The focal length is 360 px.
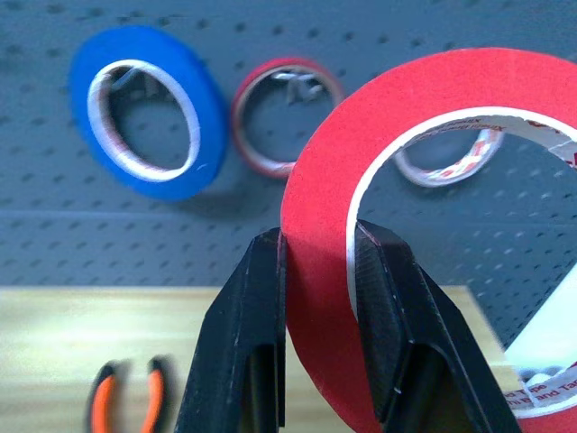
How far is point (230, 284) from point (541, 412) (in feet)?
0.300

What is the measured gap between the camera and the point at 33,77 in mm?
246

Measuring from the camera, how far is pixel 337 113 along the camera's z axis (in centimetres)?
9.7

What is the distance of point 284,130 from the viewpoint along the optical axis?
0.893 feet

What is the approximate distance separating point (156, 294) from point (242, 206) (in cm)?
13.1

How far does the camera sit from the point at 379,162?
9.4 cm

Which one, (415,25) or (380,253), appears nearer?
(380,253)

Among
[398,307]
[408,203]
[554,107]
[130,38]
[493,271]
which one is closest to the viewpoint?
[398,307]

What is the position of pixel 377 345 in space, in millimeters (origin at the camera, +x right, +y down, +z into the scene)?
(18, 25, 68)

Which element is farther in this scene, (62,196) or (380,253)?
(62,196)

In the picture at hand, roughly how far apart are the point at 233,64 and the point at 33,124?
0.160 m

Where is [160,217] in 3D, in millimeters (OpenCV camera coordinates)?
(-119, 2, 342)

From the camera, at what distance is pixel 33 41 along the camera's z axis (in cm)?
23.3

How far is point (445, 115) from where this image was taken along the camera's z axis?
0.308 feet

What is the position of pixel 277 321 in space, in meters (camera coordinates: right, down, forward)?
(-0.001, 0.019, 0.063)

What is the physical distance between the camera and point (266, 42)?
9.54 inches

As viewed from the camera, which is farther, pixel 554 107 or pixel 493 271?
pixel 493 271

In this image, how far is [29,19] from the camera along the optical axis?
0.739 feet

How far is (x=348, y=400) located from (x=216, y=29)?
0.233 metres

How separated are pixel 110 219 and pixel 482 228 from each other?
381mm

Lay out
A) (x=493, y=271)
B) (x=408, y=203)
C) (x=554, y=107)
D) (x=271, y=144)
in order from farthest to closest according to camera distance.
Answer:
(x=493, y=271) → (x=408, y=203) → (x=271, y=144) → (x=554, y=107)

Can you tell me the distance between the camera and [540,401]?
0.096 meters

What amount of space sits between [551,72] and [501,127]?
0.017 metres
